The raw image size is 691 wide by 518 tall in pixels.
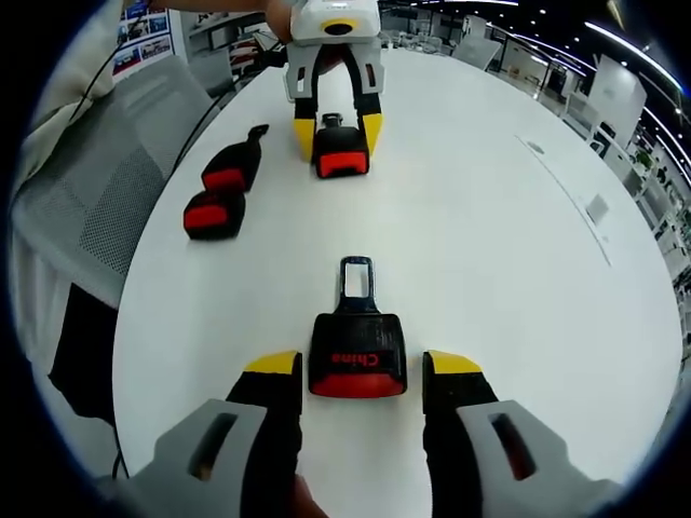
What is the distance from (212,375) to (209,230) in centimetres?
11.2

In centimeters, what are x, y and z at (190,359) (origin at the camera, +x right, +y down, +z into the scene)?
(-11.5, 7.3, 11.9)

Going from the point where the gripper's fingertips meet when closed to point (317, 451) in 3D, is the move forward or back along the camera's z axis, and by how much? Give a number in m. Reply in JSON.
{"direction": "back", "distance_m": 0.030}

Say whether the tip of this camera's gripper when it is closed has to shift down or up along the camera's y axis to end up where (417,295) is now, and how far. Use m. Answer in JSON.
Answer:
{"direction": "up", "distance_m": 0.035}

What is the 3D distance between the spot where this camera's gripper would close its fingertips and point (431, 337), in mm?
49

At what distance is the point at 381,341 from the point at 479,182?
0.221 m

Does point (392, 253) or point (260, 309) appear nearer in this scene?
point (260, 309)

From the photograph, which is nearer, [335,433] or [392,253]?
[335,433]

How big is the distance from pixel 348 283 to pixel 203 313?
0.363 ft

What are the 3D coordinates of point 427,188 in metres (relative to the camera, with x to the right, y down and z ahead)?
(0.075, -0.070, 0.217)

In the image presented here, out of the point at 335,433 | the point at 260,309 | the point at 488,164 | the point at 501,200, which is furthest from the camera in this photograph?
the point at 488,164

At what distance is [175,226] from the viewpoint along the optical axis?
0.608ft

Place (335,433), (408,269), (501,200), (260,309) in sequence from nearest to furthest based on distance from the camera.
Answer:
(335,433) < (260,309) < (408,269) < (501,200)

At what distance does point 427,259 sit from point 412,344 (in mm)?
67

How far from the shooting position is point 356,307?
0.139m

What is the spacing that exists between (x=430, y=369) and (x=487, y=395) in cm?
3.4

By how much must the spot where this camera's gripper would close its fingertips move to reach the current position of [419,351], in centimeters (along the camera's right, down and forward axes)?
(3.8, -0.2, 0.7)

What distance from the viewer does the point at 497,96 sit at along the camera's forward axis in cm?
50.0

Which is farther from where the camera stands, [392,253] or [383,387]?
[392,253]

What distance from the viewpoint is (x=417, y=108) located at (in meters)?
0.345

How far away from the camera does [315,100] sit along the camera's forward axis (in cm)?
18.8

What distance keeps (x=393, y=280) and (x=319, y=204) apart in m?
0.095

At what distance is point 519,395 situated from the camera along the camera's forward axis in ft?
0.358

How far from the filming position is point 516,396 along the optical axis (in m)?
0.109

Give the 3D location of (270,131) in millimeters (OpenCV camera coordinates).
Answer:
(-122, -186, 286)

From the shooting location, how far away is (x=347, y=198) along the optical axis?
205mm

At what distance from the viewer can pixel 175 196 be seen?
8.31 inches
